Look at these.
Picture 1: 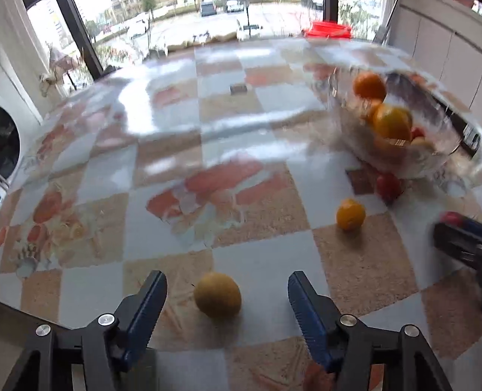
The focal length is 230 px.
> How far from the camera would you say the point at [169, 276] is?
Approx. 13.7 cm
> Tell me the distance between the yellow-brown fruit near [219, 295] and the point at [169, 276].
Approx. 4.6 cm
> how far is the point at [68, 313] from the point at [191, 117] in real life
Approx. 22.0 cm
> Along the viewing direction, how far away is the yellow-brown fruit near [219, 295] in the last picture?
Approx. 10.8 cm
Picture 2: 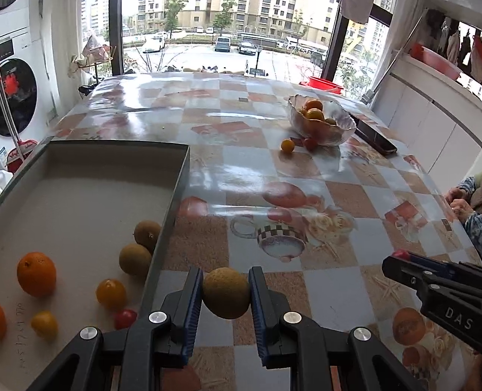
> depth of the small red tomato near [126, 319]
Approx. 12.4 cm
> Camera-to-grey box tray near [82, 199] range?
Approx. 21.2 cm
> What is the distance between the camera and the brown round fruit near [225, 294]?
Approx. 9.8 cm
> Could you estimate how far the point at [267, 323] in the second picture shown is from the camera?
Approx. 7.2 cm
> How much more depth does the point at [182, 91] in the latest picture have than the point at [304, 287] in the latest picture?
Approx. 28.0 cm
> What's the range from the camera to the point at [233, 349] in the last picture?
Approx. 14.1 cm
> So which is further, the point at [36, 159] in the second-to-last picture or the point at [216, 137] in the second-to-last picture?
The point at [36, 159] in the second-to-last picture
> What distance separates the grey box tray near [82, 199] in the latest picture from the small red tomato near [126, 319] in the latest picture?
Approx. 15.5 cm
